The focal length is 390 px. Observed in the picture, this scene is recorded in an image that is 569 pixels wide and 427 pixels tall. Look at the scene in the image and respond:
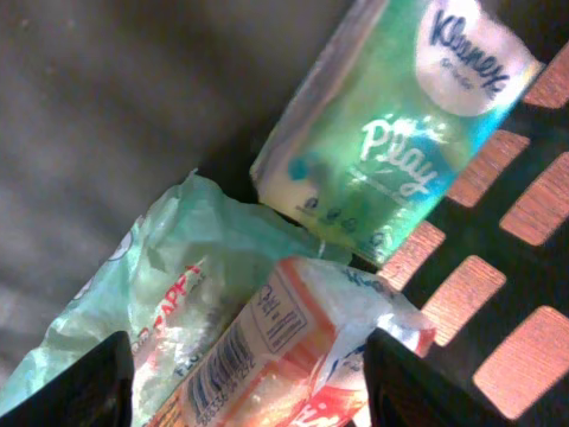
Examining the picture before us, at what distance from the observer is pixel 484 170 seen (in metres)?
0.126

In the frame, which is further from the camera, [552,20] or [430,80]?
[552,20]

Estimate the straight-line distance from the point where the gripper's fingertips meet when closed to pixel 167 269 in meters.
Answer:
0.035

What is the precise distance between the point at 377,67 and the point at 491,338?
3.04 inches

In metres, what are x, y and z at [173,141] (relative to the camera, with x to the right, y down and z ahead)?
(-0.036, -0.023, 0.123)

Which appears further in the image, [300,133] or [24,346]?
[24,346]

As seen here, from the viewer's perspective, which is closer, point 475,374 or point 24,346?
point 475,374

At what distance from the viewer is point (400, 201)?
123 millimetres

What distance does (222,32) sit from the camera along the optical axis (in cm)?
11.5

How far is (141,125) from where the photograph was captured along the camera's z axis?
0.388ft

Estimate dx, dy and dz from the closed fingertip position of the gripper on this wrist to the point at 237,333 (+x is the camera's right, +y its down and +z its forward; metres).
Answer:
(-0.002, -0.004, 0.000)

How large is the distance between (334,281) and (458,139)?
5.8 cm

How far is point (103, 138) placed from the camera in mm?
117

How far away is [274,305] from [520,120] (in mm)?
95

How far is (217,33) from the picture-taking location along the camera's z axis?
0.114 m

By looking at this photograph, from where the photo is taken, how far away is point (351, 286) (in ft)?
0.321

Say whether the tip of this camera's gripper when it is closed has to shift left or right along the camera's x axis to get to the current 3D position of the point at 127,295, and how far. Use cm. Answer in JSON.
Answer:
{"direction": "left", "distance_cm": 3.9}

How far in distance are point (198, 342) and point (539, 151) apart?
0.367 ft

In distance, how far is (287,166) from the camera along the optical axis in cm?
11.7

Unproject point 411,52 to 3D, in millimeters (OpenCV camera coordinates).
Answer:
(33, -42, 103)

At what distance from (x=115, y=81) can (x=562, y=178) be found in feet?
0.421

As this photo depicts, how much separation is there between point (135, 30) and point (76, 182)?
0.051 meters

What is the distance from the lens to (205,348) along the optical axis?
0.108 m

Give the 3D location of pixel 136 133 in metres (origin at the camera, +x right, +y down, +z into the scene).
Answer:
(-0.047, -0.025, 0.119)
